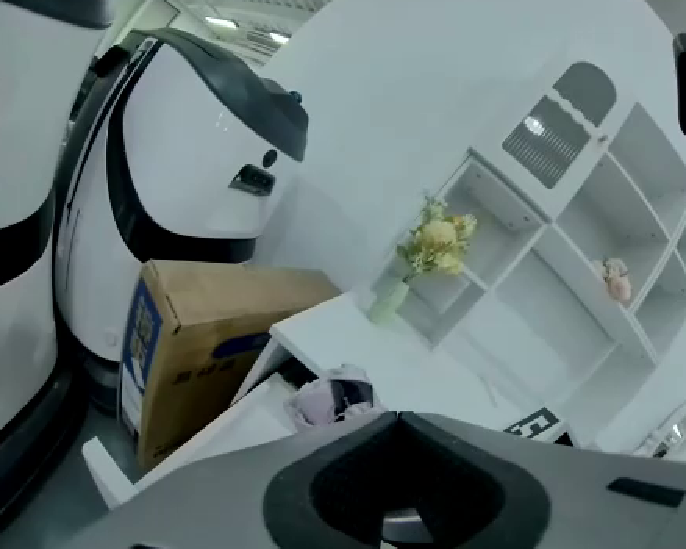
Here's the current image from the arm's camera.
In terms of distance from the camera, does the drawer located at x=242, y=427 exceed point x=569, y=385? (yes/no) no
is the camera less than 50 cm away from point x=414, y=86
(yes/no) no
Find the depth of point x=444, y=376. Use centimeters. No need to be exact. Maybe 57 cm.
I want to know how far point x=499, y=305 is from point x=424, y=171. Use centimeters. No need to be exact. About 61 cm apart.
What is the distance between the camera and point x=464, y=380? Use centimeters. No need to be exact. Somewhere near 65 cm.
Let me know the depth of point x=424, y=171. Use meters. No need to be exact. The camera is 0.86 m from point x=424, y=171.
